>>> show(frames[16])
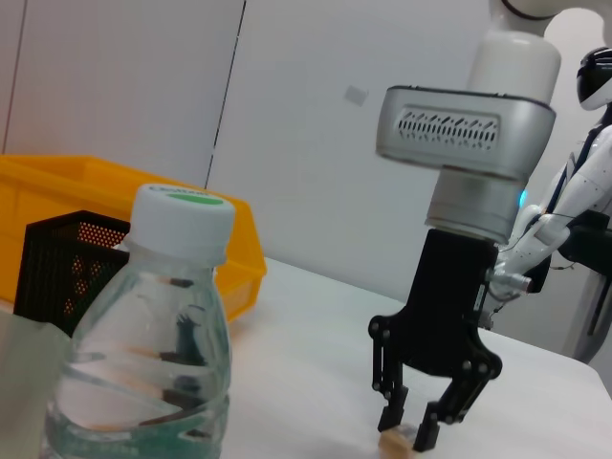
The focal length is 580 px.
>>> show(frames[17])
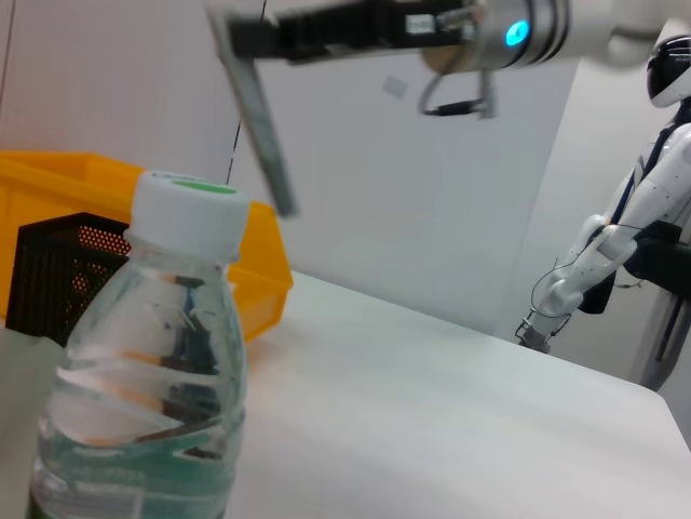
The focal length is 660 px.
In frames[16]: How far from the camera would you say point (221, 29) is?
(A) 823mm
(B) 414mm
(A)
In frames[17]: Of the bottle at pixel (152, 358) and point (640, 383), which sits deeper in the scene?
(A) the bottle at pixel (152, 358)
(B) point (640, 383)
(B)
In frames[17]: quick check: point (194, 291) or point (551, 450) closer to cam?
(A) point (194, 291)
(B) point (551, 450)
(A)
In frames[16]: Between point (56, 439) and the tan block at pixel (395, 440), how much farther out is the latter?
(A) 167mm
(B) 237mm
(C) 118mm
(B)
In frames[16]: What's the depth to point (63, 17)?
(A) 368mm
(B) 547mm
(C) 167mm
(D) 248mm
(B)
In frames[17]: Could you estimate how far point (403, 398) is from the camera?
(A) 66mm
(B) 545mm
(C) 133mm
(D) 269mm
(B)
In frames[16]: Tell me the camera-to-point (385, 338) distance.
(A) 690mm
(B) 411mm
(B)
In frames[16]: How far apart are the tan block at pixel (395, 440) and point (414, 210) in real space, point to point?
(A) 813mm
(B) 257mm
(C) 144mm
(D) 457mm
(D)
